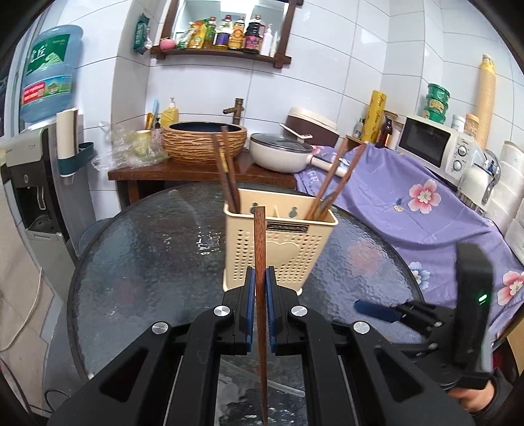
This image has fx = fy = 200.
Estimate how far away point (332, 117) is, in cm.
112.2
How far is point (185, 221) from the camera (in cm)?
45.8
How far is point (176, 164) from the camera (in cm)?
75.9
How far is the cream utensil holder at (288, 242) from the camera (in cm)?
26.3
